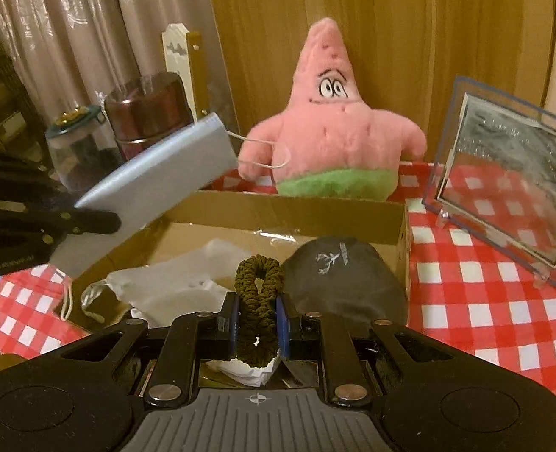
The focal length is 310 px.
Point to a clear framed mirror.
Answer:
[512,186]

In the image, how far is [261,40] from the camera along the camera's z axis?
385mm

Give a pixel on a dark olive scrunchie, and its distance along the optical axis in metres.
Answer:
(258,292), 0.135 metres

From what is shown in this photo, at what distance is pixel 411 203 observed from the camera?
40.1cm

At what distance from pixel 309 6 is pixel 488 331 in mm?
434

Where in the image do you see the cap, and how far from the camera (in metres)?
(343, 280), 0.259 metres

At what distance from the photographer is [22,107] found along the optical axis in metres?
1.50

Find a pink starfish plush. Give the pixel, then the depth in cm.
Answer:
[334, 135], 32.1 cm

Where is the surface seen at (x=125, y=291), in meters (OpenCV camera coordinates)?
(-0.137, 0.060, 0.257)

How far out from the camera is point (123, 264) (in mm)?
361

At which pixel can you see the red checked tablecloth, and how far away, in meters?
(491,313), 0.270 meters

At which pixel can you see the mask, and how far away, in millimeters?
(161, 174), 217 millimeters

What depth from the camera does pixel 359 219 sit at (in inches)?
13.49

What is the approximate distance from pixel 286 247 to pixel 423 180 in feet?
0.77

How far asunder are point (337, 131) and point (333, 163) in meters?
0.03

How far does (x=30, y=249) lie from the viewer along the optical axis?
0.456 feet

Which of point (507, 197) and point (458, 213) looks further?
point (458, 213)

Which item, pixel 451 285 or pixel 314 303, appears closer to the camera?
pixel 314 303

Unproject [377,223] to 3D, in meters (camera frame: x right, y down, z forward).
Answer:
(0.110, -0.003, 0.339)

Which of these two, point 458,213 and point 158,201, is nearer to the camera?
point 158,201

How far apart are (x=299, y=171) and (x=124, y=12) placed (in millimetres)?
1367

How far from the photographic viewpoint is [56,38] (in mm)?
1154

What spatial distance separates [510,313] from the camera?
265 mm
